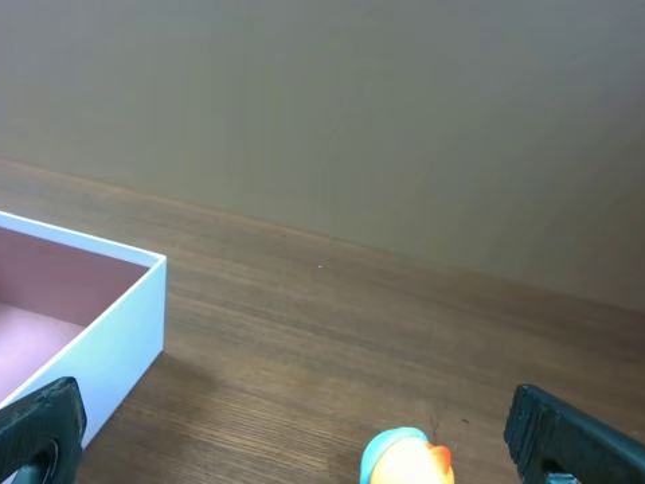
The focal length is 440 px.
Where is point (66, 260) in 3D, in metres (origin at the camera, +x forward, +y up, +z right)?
(0.338, -0.014, -0.205)

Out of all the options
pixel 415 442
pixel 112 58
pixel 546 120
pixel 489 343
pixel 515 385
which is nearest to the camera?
pixel 415 442

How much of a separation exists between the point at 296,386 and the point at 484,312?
0.280m

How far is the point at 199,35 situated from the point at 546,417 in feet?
1.957

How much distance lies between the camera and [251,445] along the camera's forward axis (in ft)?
0.986

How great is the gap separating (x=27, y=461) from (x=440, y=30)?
0.558 meters

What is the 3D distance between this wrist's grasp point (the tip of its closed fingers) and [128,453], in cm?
23.9

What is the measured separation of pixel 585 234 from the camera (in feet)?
1.933

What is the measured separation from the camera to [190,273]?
0.481 metres

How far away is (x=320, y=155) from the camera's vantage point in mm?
598

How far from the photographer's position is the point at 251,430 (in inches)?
12.24

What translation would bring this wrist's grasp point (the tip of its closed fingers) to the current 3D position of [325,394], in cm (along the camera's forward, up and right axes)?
(26.5, -9.1, 0.7)

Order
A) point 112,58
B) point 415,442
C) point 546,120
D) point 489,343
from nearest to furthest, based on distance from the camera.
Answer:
point 415,442 → point 489,343 → point 546,120 → point 112,58

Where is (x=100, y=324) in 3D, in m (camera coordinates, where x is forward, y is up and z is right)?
(0.252, -0.049, -0.132)

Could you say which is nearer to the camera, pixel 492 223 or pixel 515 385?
pixel 515 385

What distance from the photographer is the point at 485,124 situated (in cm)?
55.0

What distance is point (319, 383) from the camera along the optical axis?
1.211 feet

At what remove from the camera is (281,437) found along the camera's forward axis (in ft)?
1.022

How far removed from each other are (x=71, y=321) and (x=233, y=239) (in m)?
0.243

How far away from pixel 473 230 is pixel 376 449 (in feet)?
1.330

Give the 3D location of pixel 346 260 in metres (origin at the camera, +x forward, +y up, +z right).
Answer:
(0.589, -0.024, 0.031)

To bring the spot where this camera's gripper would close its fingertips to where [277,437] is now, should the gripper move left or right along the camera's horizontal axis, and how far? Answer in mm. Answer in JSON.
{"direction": "left", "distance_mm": 28}

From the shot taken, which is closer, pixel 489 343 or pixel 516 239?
pixel 489 343

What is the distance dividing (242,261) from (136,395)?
0.235 m

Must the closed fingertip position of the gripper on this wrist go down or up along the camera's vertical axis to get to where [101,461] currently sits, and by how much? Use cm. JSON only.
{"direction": "down", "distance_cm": 10.3}

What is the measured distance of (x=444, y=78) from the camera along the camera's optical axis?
535mm

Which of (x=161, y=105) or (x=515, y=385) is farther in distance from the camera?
(x=161, y=105)
